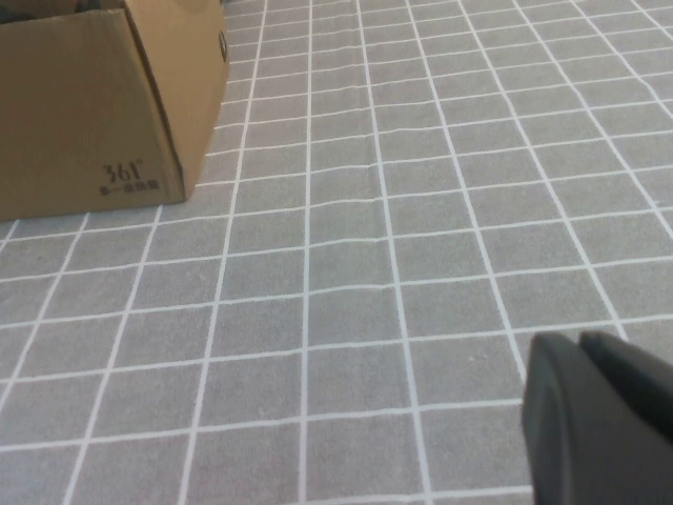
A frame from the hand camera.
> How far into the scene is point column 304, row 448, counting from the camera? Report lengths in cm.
Around 26.2 cm.
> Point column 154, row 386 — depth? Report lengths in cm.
Its depth is about 29.8 cm.
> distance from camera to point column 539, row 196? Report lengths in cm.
The camera is 37.4 cm from point column 539, row 196.
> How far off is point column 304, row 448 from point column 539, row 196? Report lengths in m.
It comes to 0.210 m.
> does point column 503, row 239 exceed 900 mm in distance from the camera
no
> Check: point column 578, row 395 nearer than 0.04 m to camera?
no
